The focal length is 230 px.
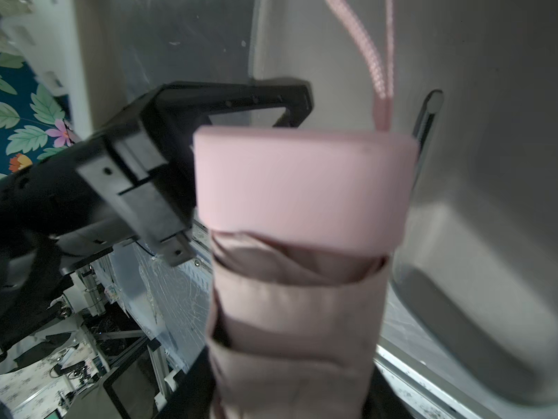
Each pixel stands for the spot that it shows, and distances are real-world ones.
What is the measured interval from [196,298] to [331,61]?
0.397m

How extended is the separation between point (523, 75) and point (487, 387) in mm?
185

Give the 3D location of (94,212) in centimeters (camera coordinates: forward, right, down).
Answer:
(11.7, -9.3, 0.1)

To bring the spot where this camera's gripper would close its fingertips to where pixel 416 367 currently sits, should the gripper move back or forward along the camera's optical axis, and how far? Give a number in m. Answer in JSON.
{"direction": "back", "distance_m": 0.021}

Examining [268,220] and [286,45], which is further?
[286,45]

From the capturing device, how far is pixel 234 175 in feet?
0.197

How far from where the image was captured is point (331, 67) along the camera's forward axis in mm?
147

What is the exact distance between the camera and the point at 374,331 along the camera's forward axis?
0.064 m

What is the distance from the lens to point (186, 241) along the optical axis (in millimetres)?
123

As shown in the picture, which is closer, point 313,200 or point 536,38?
point 313,200

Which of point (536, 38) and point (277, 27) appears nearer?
point (536, 38)

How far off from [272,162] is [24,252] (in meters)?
0.131

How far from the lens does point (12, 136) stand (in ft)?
1.498

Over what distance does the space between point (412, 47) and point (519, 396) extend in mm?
214

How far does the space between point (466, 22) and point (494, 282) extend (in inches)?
5.14

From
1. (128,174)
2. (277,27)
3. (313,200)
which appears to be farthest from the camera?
(277,27)

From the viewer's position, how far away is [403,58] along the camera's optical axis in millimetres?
125

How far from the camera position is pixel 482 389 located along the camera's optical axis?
168 millimetres

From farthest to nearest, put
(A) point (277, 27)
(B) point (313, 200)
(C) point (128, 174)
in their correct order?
(A) point (277, 27), (C) point (128, 174), (B) point (313, 200)

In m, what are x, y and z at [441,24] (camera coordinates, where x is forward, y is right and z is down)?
(0.111, 0.078, -0.083)

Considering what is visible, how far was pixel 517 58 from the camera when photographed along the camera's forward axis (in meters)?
0.102

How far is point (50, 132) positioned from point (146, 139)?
62.0cm

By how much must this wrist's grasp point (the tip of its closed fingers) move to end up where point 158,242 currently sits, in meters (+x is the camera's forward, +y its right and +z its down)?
(0.013, -0.056, -0.034)

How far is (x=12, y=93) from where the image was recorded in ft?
1.431

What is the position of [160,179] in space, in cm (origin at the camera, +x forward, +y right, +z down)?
(9.7, -4.9, -1.2)

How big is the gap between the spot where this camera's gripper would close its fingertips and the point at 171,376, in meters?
0.793

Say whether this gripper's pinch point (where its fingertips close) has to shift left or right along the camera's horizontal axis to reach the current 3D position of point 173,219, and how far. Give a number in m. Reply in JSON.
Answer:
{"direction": "left", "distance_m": 0.047}
